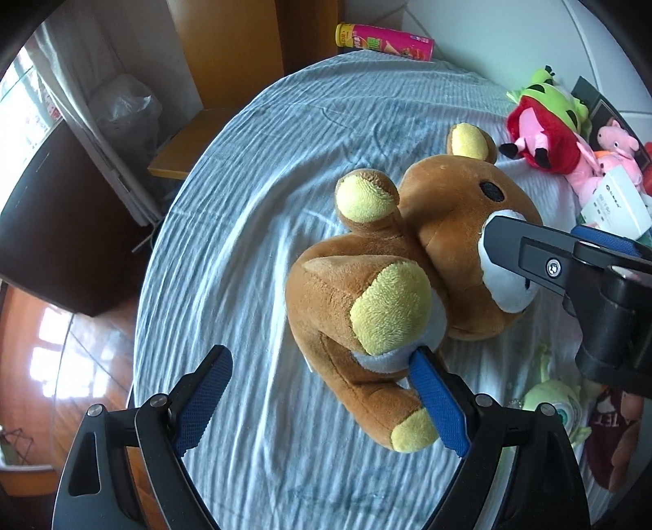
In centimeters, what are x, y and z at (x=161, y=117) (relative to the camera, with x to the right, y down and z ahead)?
(-65.0, -65.4, 71.1)

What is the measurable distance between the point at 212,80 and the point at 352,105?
0.521 meters

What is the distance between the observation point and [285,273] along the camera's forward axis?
188mm

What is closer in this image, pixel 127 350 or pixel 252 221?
pixel 252 221

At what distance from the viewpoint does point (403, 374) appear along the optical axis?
10.6 centimetres

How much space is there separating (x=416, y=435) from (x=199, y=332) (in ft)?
0.537

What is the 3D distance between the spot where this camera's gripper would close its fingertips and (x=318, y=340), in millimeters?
27

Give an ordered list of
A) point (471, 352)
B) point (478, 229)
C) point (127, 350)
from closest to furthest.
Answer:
point (478, 229)
point (471, 352)
point (127, 350)

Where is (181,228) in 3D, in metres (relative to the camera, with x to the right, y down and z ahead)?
(-0.133, -0.047, 0.209)

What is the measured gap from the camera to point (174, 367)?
6.51 inches

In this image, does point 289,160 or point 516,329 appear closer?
point 516,329

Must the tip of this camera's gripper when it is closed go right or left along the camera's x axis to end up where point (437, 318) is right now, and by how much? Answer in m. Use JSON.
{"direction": "right", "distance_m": 0.051}

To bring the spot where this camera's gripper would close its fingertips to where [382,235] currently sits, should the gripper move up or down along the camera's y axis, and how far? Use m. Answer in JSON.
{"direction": "up", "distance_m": 0.054}

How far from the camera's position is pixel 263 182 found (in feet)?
0.735

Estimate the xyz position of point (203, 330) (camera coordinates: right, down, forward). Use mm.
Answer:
(-91, 40, 176)

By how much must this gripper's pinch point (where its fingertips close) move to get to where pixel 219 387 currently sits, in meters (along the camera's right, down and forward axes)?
(-0.043, 0.011, -0.038)

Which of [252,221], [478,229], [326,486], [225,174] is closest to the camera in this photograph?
[478,229]

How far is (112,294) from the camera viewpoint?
100.4cm

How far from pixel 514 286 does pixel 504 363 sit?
0.117 meters

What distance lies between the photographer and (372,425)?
3.76 inches

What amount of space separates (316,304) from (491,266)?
76mm

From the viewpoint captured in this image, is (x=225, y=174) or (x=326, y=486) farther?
(x=225, y=174)

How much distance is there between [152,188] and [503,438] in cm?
130.2

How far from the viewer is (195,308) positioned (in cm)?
18.2

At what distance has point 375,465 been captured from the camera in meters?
0.139

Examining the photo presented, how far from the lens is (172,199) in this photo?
100.6cm

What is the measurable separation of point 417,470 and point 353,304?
0.160 metres
